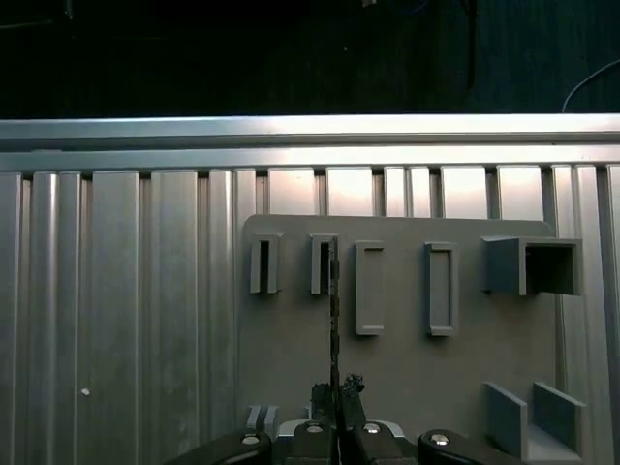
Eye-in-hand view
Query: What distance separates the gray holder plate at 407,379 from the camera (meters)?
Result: The camera is 0.247 meters from the gray holder plate at 407,379.
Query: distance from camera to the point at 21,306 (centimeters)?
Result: It's roughly 25.0 centimeters from the lens.
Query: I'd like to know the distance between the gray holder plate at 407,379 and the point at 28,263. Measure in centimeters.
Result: Around 26.0 centimeters.
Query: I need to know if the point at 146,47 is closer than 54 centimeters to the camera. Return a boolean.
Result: false
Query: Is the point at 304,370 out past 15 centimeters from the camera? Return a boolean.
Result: true
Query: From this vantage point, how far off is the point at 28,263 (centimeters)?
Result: It's about 25.2 centimeters away.
